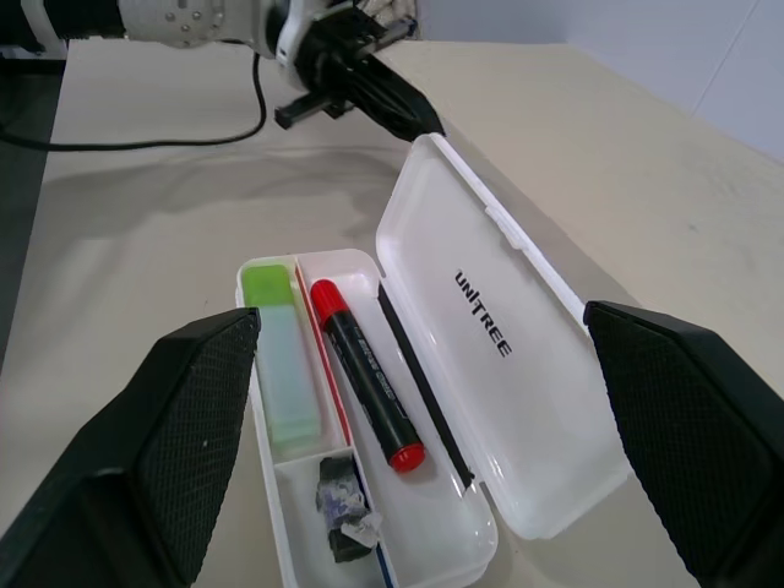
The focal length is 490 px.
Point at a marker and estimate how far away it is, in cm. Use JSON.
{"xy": [396, 434], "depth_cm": 22.0}
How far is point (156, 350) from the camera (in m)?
0.07
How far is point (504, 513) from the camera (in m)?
0.21
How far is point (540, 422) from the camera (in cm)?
20.2
